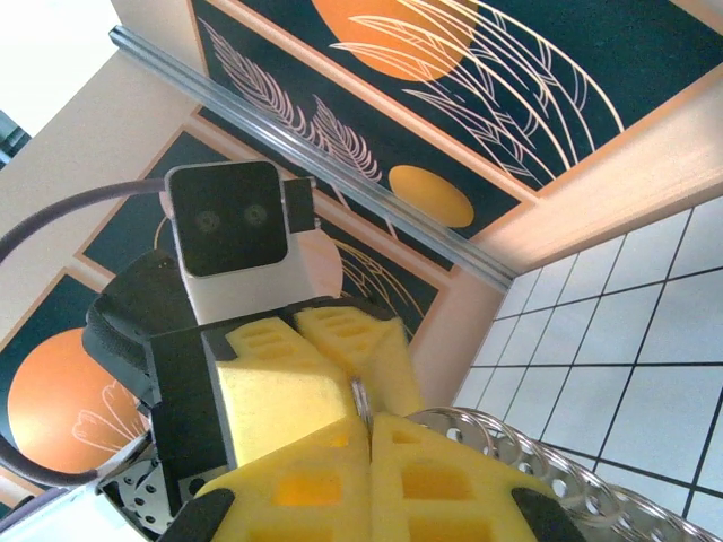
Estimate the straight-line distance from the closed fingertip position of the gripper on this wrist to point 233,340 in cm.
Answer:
6.1

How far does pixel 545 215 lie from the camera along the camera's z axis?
696 mm

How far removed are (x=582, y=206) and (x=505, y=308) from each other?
262mm

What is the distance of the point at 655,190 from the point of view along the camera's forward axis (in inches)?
20.97

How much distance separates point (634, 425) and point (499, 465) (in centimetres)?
41.1

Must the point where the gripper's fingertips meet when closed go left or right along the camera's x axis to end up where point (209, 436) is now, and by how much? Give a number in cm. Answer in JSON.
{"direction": "left", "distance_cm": 5.8}

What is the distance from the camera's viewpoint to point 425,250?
0.93m

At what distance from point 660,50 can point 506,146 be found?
22.5cm

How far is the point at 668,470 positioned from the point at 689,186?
1.075 ft

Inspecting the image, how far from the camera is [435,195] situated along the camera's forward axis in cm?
82.1

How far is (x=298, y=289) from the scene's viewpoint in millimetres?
184

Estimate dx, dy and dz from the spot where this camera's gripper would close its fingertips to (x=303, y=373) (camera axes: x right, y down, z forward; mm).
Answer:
(-16, -11, 12)

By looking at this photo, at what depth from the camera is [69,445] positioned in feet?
2.45

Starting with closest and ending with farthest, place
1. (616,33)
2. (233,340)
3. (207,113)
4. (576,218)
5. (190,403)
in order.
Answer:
1. (233,340)
2. (190,403)
3. (616,33)
4. (576,218)
5. (207,113)

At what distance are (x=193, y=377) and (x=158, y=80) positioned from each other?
36.20 inches

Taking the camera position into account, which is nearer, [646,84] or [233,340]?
[233,340]

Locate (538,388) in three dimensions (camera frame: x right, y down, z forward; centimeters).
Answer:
(22.9, 14.7, 57.5)

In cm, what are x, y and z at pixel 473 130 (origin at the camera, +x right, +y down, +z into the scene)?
(15.6, -20.1, 61.6)

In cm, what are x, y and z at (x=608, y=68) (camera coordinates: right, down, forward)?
(24.4, -20.5, 43.6)

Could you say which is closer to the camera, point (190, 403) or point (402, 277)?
point (190, 403)

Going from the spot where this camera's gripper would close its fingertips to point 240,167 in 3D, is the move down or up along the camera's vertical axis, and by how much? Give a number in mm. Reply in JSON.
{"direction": "up", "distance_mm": 75}

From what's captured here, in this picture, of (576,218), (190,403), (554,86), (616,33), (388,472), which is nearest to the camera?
(388,472)

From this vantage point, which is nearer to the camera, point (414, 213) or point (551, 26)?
point (551, 26)

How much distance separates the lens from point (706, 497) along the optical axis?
306 mm

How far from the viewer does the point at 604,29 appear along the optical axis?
406 mm

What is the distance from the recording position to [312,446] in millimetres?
76

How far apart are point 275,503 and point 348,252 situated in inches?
32.95
